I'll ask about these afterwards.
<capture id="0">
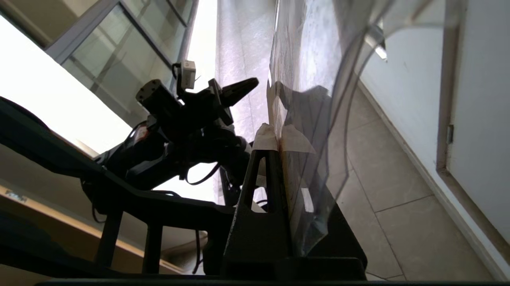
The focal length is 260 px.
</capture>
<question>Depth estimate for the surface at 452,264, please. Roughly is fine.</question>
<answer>1083 mm.</answer>
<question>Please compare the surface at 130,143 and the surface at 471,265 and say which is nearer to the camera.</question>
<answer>The surface at 130,143.</answer>
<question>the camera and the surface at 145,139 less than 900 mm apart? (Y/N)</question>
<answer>Y.</answer>
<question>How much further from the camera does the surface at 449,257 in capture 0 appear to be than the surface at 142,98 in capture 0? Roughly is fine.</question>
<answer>697 mm.</answer>
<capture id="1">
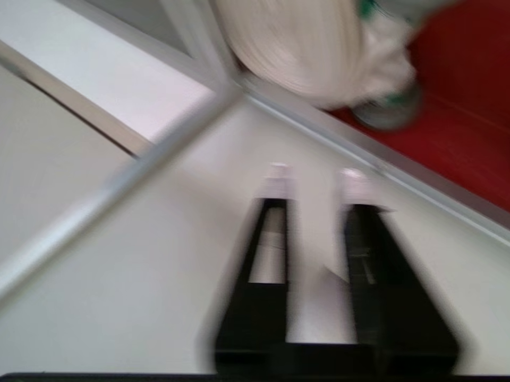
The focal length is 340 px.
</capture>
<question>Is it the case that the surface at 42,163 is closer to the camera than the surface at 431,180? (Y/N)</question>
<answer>N.</answer>
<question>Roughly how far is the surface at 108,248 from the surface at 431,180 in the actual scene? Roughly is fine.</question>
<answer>494 mm.</answer>
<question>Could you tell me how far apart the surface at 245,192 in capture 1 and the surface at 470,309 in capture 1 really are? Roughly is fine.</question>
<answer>343 mm.</answer>
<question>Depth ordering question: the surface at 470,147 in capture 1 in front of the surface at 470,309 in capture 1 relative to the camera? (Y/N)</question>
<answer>N.</answer>
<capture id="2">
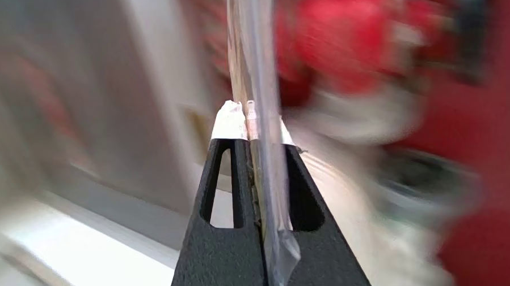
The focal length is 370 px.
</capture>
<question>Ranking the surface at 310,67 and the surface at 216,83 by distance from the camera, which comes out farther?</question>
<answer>The surface at 216,83.</answer>
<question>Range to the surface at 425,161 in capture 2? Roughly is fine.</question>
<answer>482 mm.</answer>
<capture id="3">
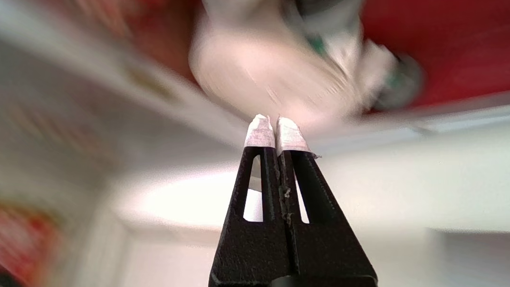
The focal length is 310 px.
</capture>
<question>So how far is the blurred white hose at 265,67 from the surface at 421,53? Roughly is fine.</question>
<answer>288 mm.</answer>
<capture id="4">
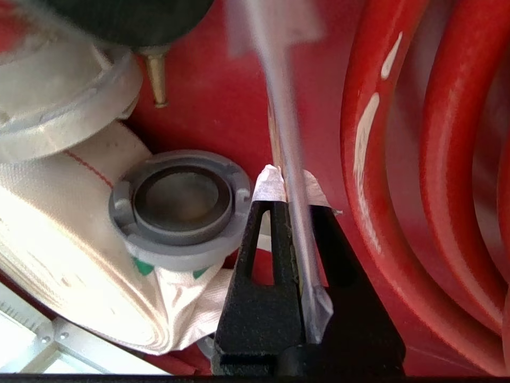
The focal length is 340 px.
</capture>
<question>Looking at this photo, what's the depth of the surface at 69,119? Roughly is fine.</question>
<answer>176 mm.</answer>
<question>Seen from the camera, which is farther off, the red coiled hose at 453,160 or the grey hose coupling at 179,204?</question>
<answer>The grey hose coupling.</answer>
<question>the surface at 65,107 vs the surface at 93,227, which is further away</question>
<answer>The surface at 93,227.</answer>
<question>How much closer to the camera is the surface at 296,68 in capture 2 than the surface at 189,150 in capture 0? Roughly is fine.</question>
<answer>61 mm.</answer>
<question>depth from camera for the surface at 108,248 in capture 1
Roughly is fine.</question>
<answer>567 mm.</answer>
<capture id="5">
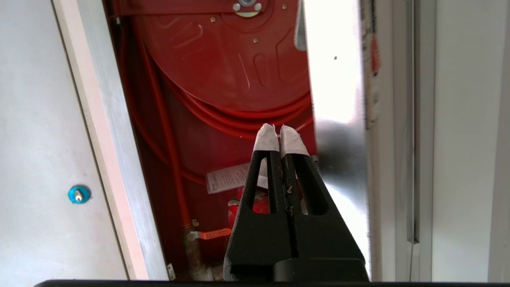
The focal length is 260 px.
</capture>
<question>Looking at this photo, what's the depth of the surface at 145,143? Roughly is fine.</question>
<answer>569 mm.</answer>
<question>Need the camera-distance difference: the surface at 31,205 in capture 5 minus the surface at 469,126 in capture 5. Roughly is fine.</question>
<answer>140 mm.</answer>
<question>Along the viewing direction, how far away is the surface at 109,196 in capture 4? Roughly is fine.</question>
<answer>263 mm.</answer>
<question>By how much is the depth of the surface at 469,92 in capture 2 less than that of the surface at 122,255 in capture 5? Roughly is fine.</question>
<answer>309 mm.</answer>
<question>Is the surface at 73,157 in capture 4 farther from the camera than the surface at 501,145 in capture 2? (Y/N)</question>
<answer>N.</answer>
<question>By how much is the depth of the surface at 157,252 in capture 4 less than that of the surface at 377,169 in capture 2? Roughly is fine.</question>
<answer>234 mm.</answer>
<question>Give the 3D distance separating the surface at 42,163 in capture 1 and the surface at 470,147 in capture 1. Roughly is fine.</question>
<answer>780 mm.</answer>
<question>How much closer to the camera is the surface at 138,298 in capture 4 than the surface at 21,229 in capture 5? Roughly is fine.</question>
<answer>377 mm.</answer>
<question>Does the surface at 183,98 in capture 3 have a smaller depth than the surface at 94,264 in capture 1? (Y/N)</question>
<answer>Y.</answer>
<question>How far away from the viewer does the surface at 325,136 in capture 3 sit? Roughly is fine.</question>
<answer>563 mm.</answer>
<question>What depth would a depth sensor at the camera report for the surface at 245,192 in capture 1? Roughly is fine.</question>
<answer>531 mm.</answer>
